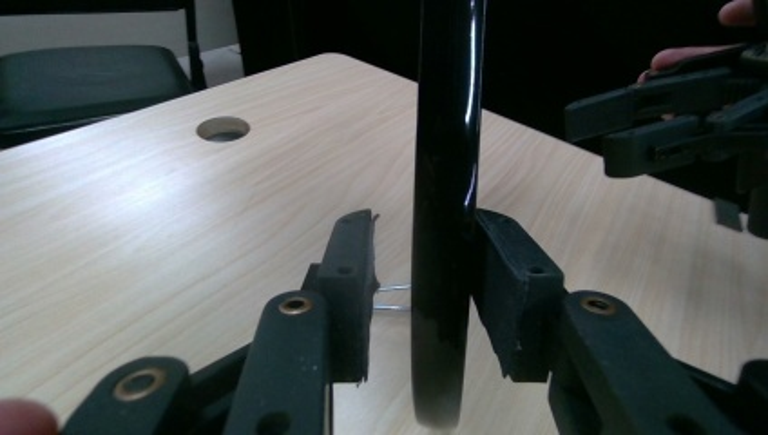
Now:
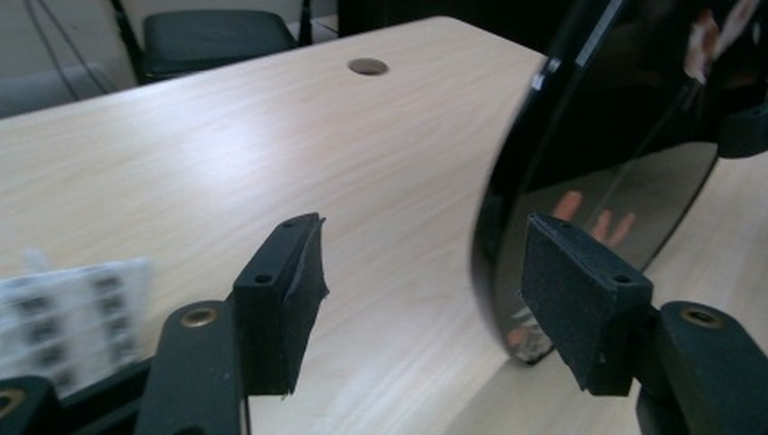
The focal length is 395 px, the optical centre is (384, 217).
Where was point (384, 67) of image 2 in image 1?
[247, 127]
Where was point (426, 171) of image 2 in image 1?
[275, 286]
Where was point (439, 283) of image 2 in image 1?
out of view
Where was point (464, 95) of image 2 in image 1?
[342, 156]
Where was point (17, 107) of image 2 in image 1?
out of view
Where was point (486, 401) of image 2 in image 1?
out of view
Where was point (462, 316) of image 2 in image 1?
out of view
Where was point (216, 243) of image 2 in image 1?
out of view
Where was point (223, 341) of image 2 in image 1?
on the gripper
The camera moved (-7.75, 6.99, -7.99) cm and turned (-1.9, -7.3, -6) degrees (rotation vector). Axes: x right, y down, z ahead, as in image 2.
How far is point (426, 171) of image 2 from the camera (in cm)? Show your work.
Same point in image 1: (275, 286)
Lens distortion: small
Without the rotation = (275, 286) rotated by (1.9, 7.3, 6) degrees = (322, 262)
Disparity in x = 322 - 426 = -104 px
Pixels from centre = 322 - 384 = -62 px
Depth = (focal length · move right - pixels from centre · move ahead) / disparity = (395 · (-7.75) - (-62) · (-7.99)) / (-104) = (-3061.25 - 495.38) / (-104) = -3556.63 / (-104) = 34.2 cm
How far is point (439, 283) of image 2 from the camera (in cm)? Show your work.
Same point in image 1: out of view, so can't triangulate
Estimated depth ≈ 25.6 cm
